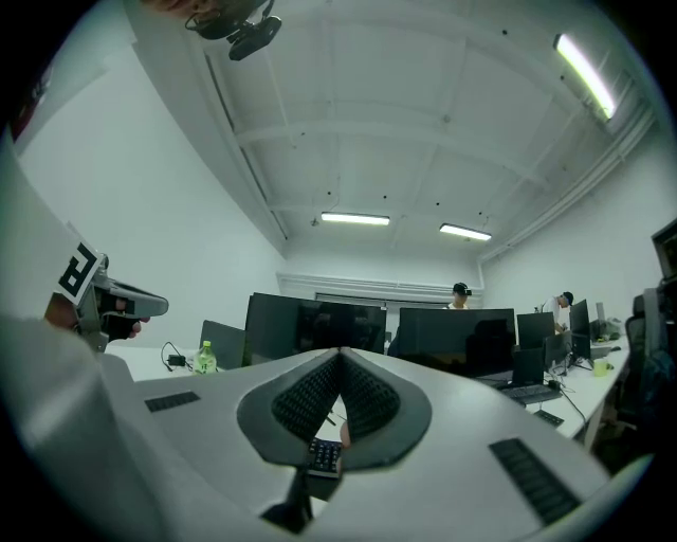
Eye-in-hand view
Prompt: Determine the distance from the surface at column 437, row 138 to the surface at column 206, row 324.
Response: 3.07 m.

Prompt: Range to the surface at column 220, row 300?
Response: 1.82 m.

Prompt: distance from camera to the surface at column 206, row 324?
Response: 0.78 m.

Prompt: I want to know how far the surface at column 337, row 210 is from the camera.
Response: 3.11 m.

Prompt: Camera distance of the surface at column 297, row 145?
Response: 2.07 m.

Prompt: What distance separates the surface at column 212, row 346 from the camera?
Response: 0.73 m.

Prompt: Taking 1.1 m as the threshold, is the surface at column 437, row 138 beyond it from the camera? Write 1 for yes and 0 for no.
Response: 1

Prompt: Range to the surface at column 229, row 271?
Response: 1.99 m.

